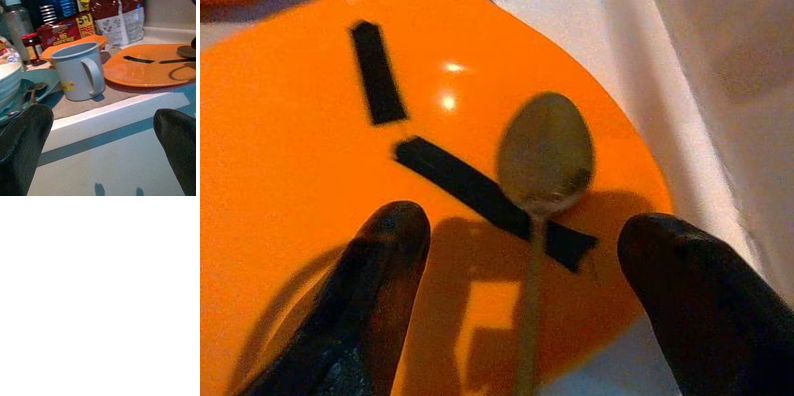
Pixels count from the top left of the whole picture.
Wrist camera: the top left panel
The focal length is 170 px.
* **required jaw opening for the mug at (x=78, y=71):** 70 mm
* **viewer distance to the mug at (x=78, y=71):** 245 mm
